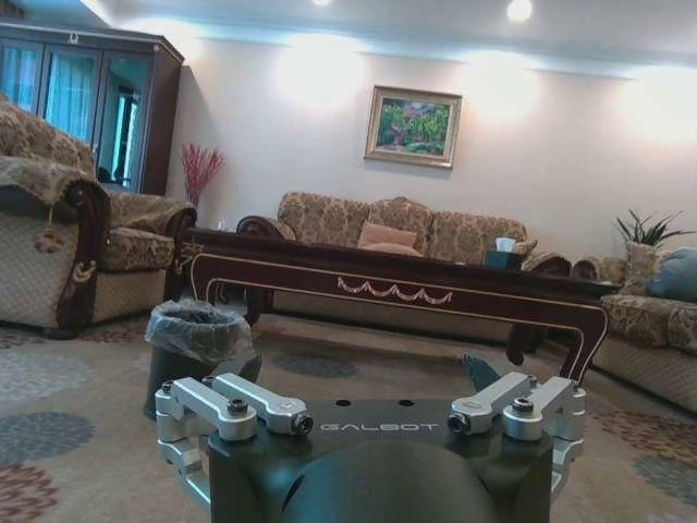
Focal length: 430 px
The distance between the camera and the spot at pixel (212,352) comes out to 1.08 m.
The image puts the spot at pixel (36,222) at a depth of 1.60 m.
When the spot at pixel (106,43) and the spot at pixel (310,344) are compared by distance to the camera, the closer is the spot at pixel (310,344).
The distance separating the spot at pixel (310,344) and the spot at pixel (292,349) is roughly 0.15 m.
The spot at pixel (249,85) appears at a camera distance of 3.91 m.
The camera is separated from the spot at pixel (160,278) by 2.36 m.
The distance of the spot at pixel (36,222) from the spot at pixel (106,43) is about 2.75 m.
